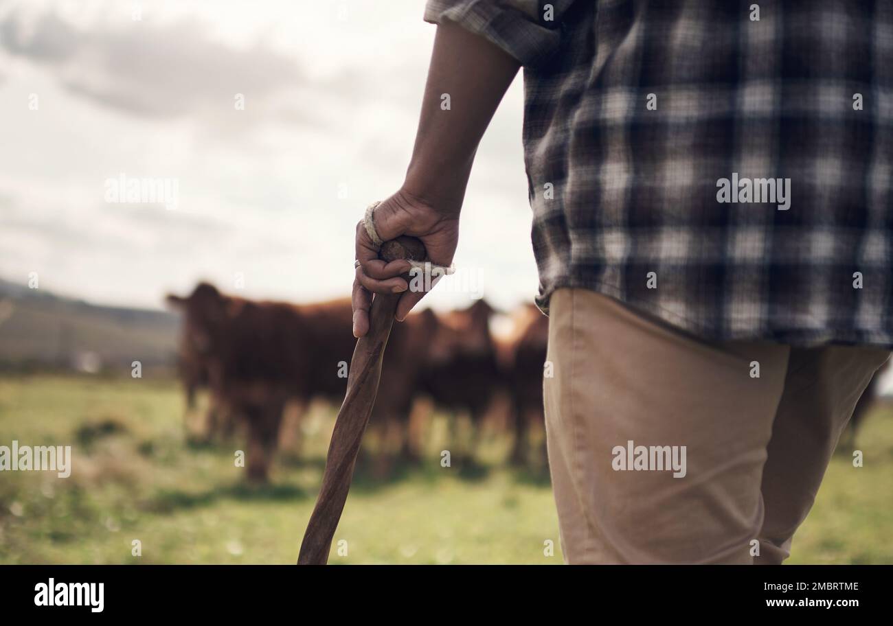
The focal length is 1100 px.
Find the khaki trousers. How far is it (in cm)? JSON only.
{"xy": [696, 414], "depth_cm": 135.5}
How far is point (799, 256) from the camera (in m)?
1.354
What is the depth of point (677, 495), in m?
1.354
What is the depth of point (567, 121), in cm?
146.3
